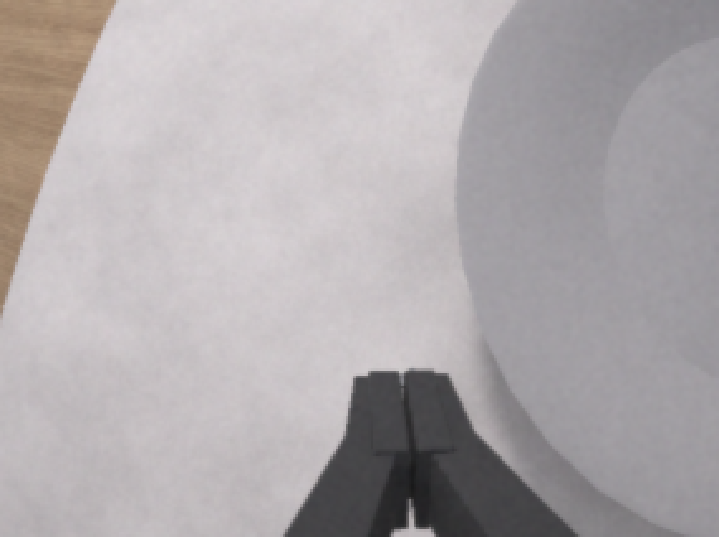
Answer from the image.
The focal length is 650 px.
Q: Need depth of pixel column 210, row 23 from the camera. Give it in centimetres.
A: 23.6 cm
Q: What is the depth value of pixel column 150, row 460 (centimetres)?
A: 21.0 cm
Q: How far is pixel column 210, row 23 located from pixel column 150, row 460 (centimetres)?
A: 16.4 cm
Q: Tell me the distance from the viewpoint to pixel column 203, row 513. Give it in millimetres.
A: 204 mm
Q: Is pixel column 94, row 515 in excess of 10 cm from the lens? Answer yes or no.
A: yes
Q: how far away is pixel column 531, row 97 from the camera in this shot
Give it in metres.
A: 0.191 m
